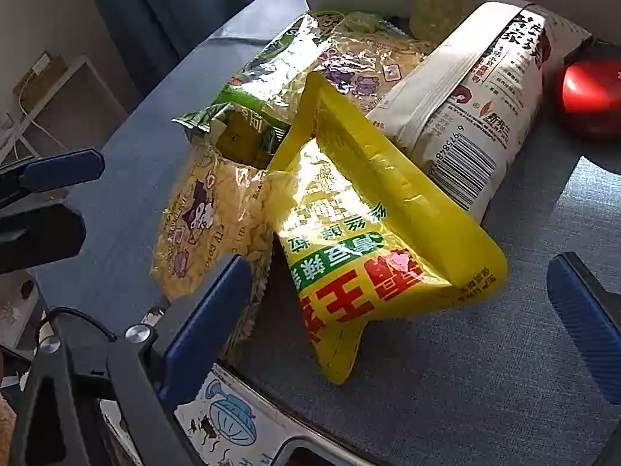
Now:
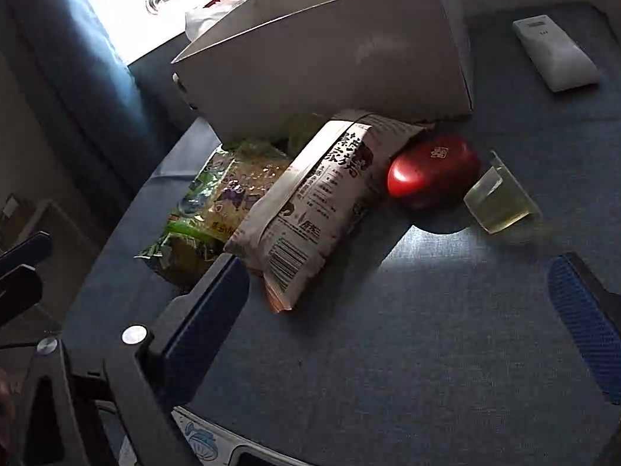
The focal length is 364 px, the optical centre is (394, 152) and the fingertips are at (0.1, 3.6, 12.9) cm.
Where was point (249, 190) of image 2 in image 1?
[363, 71]
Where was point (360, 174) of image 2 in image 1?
[540, 69]
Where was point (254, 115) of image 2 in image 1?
out of view
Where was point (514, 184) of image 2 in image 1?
out of view
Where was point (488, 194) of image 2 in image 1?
out of view
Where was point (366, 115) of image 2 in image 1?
[531, 5]
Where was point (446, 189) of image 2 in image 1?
out of view
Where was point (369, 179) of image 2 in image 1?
[543, 80]
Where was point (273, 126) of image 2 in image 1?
[388, 1]
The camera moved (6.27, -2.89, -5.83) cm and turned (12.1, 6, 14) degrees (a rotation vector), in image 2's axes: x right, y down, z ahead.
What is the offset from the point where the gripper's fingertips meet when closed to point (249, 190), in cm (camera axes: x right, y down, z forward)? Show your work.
Same point in image 1: (363, 71)
Lens distortion: too large to triangulate
Depth: about 26.6 cm
Right of the camera: about -11.3 cm
Down from the camera: about 2.9 cm
From the fingertips = (right, down, depth) - fingertips = (-11.3, 2.9, 26.6) - (0.1, 3.6, 12.9) = (-11.4, -0.7, 13.7) cm
Between the fingers? no
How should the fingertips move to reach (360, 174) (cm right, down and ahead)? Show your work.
Same point in image 1: (540, 69)
Lens distortion: large, but it mostly cancels out here
Corrected for the turn = (540, 69) rotated by (-12.1, -6, -14) degrees = (480, 122)
Parallax in x = 480 - 360 = 120 px
Pixels from centre = 480 - 394 = 86 px
Depth = (focal length * move right - pixels from centre * move ahead) / parallax = (364 * 6.27 - 86 * (-5.83)) / 120 = (2282.28 - (-501.38)) / 120 = 2783.66 / 120 = 23.2 cm
Right of the camera = (x - centre x) * depth / focal length = (360 - 394) * 23.2 / 364 = -2.2 cm
Down from the camera = (y - centre y) * depth / focal length = (174 - 152) * 23.2 / 364 = 1.4 cm
From the fingertips = (right, down, depth) - fingertips = (-2.2, 1.4, 23.2) - (0.1, 3.6, 12.9) = (-2.3, -2.2, 10.3) cm
Between the fingers? no
